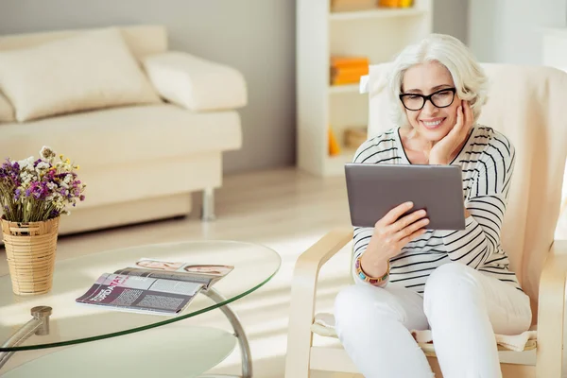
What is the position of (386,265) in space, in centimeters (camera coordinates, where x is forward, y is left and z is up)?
(203, -23, -17)

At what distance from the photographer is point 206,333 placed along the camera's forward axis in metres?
2.54

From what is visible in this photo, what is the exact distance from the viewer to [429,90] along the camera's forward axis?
2084 mm

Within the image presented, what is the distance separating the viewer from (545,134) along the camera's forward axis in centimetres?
238

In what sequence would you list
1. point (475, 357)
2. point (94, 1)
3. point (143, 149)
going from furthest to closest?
point (94, 1) > point (143, 149) > point (475, 357)

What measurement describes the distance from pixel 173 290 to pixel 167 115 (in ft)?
6.46

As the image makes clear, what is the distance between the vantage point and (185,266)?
2312 mm

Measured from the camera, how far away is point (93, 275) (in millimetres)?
2285

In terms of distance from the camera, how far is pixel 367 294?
6.44 feet

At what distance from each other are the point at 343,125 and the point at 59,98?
6.24 feet

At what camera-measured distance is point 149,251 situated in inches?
98.5

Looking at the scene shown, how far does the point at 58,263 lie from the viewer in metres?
2.43

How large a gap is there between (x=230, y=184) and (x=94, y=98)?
102cm

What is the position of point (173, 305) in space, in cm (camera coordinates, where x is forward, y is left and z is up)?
(203, 24, -26)

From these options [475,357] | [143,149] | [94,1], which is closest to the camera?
[475,357]

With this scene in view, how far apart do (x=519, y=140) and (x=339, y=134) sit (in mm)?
2952

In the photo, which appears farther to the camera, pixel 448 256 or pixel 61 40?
pixel 61 40

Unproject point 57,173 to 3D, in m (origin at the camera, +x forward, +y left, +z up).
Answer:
(2.12, 0.52, 0.04)

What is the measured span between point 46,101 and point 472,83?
235 centimetres

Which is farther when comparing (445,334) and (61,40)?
(61,40)

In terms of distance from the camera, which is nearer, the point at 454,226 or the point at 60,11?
the point at 454,226

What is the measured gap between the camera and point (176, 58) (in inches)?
173

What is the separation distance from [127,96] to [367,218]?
2422 mm
